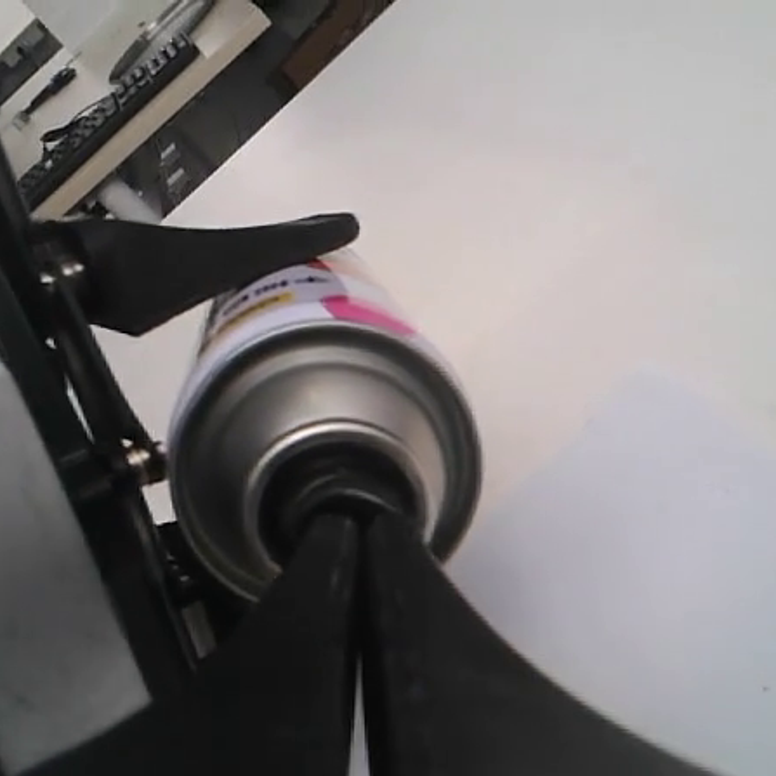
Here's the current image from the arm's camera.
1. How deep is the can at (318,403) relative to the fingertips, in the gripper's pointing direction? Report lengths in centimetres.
3.4
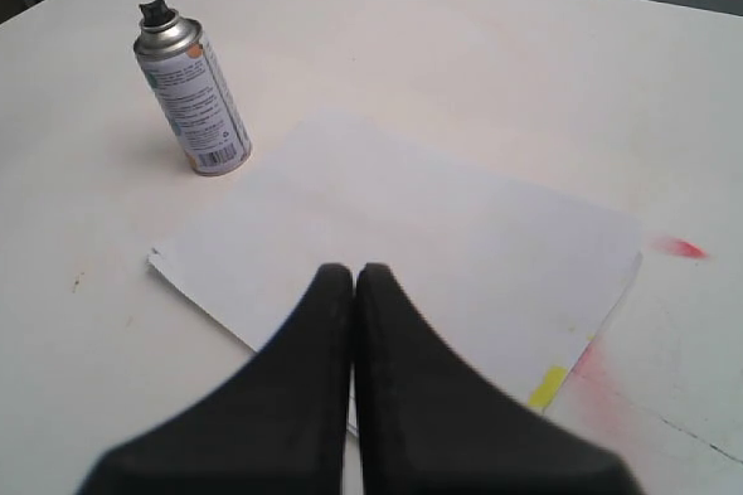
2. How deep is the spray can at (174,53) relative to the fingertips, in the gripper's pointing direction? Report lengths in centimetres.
38.4
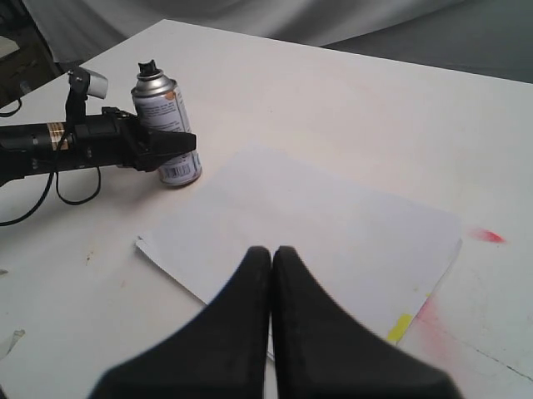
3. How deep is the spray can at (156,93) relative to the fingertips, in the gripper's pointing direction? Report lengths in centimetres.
38.8
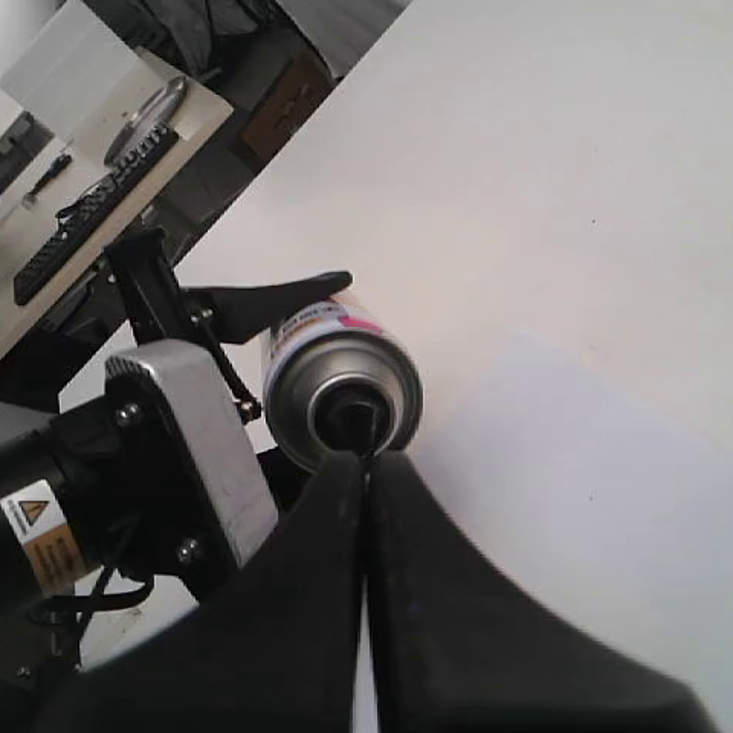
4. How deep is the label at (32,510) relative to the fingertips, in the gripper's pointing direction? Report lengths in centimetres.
11.8
